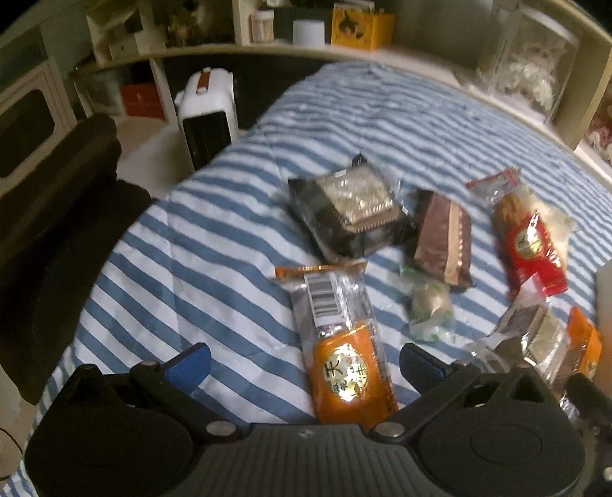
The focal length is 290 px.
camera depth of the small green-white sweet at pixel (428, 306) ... 17.6 centimeters
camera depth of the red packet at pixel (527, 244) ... 18.9 centimeters
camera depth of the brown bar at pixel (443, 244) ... 19.6 centimeters
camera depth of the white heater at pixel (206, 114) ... 38.3 centimeters
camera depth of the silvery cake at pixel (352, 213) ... 18.2 centimeters
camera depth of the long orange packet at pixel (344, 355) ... 14.5 centimeters
